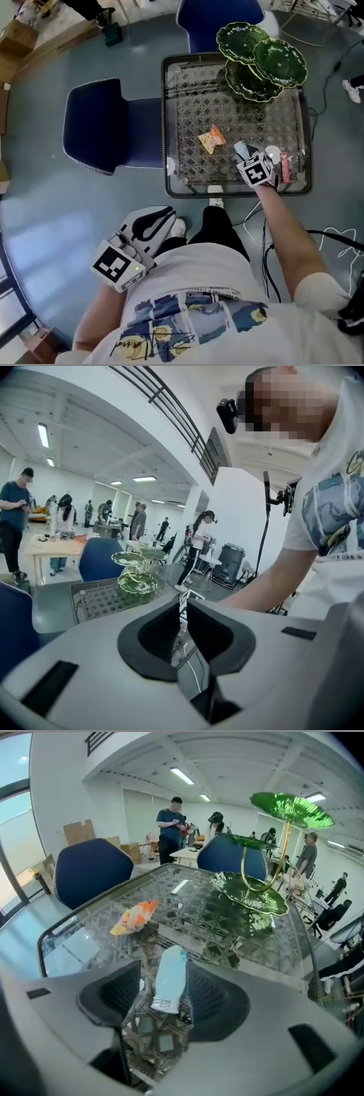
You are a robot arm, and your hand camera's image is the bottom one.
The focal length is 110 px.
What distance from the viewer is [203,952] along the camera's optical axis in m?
0.199

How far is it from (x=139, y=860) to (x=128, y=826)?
4.172 feet

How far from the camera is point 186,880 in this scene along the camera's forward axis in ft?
1.382

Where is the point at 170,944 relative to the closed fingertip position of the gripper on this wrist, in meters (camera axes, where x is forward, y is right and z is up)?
(0.100, 0.005, -0.010)

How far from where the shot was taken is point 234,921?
0.891ft

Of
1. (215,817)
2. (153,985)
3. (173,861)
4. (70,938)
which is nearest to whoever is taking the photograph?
(153,985)

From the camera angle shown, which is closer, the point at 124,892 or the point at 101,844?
the point at 124,892

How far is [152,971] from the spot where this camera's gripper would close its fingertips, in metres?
0.076

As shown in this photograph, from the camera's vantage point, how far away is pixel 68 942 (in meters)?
0.158

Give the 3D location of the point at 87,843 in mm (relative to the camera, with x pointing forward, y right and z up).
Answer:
(376, -491, 391)

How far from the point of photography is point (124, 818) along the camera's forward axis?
94.07 inches

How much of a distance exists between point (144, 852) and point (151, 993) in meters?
4.622

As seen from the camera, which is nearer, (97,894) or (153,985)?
(153,985)

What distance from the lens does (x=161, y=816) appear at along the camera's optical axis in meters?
1.553

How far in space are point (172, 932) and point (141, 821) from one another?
15.513ft

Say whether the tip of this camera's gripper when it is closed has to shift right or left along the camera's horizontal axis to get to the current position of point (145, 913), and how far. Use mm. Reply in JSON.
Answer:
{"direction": "left", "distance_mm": 38}

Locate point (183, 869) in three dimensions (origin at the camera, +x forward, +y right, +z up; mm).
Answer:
(496, 13, 212)

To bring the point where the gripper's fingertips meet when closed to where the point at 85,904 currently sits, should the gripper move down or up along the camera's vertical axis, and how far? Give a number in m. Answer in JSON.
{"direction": "up", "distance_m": 0.076}

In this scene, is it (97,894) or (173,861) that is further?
(173,861)

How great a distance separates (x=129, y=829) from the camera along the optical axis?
276.3 centimetres

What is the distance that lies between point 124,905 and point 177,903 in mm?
151

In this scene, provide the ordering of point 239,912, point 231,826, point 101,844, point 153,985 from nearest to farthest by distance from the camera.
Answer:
point 153,985
point 239,912
point 101,844
point 231,826

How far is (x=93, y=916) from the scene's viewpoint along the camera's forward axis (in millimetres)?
227

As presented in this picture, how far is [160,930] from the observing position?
228 millimetres

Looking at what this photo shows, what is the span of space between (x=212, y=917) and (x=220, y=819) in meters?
1.860

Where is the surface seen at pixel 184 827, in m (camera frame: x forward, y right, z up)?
(1.809, 0.112, 1.710)

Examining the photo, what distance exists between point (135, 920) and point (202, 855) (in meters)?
0.669
